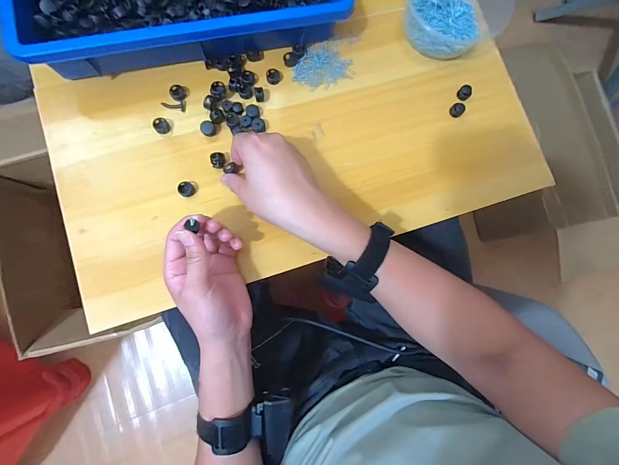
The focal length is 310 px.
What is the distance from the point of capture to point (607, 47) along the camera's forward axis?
1068mm

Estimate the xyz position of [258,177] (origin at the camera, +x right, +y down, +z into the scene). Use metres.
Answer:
(-0.049, -0.052, 0.295)

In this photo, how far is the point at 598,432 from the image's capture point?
0.210 m

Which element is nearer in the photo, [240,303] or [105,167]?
[240,303]

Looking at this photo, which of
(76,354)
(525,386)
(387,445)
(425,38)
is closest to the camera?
(525,386)

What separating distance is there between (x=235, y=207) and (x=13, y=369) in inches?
26.12

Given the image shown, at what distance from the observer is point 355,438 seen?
30.7 cm

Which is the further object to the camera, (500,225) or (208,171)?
(500,225)

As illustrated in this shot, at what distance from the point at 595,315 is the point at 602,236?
0.336 metres

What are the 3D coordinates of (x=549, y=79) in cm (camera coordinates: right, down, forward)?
(50.3, -32.0, 64.7)

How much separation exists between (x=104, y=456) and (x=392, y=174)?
95.5 centimetres

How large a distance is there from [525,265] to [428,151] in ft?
1.867

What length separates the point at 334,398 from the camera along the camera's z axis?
1.242ft

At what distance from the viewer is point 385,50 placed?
42.4 cm

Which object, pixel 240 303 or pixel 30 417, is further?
pixel 30 417

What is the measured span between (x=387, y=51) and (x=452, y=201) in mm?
223

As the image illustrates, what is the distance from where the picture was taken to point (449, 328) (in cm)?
29.6

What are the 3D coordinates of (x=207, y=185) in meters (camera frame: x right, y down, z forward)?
(-0.123, -0.056, 0.372)

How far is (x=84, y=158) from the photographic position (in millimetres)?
360

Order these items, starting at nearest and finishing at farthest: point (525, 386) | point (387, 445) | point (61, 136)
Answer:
1. point (525, 386)
2. point (387, 445)
3. point (61, 136)

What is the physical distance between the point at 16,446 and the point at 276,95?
0.856 metres

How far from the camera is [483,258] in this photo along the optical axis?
2.983 feet

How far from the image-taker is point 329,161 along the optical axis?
389 mm
